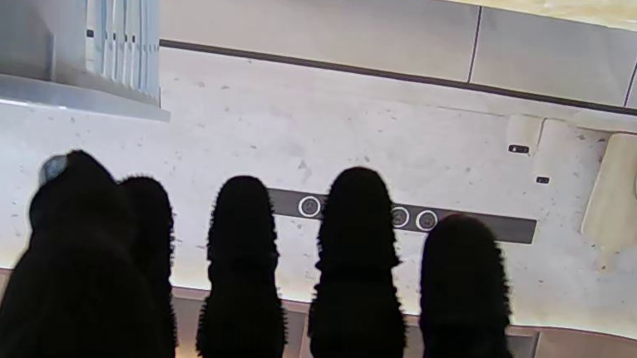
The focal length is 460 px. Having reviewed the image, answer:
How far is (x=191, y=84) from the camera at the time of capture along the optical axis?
23.13 inches

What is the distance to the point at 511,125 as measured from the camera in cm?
65.4

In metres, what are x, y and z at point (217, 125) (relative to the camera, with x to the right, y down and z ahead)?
(-0.134, -0.069, 0.596)

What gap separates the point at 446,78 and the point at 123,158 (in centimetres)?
43.6

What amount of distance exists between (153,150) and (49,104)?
0.390m

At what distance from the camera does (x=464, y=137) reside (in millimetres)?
645

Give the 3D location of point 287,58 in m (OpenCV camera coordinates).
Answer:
(-0.043, -0.152, 0.599)

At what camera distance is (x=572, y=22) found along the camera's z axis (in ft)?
2.130

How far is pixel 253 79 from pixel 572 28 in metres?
0.415

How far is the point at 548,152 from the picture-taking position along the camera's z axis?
66.9cm

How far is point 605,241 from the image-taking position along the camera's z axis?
0.697 m

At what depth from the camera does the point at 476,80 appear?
0.638m

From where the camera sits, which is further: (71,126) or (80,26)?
(71,126)

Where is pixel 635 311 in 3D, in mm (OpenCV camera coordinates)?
(465, 198, 708)

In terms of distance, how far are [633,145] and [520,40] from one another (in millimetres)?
223

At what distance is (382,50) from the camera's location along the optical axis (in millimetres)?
615

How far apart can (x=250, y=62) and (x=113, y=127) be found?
198 millimetres

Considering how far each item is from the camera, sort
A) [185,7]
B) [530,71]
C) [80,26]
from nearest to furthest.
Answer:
[80,26], [185,7], [530,71]

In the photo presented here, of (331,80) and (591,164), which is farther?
(591,164)

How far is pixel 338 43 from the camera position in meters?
0.606

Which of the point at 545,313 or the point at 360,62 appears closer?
the point at 360,62

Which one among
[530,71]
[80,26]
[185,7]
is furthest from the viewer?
[530,71]

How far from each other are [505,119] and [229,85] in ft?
1.211
